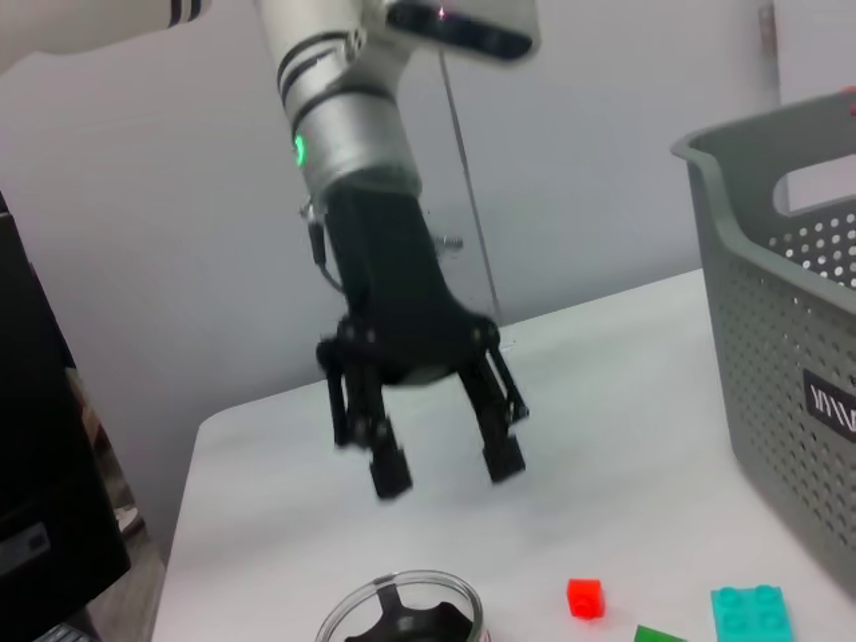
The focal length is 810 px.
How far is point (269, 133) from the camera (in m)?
0.72
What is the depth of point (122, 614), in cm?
154.6
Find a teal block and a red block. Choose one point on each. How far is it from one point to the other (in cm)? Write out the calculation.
Teal block: at (746, 614), depth ~ 36.8 cm
Red block: at (586, 602), depth ~ 39.7 cm
Gap in the image plane ~ 6.7 cm
Depth gap = 39.7 - 36.8 = 2.9 cm
Distance = sqrt(gap in the image plane**2 + depth gap**2) = sqrt(6.7**2 + 2.9**2) = 7.3 cm
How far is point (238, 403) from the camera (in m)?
0.80
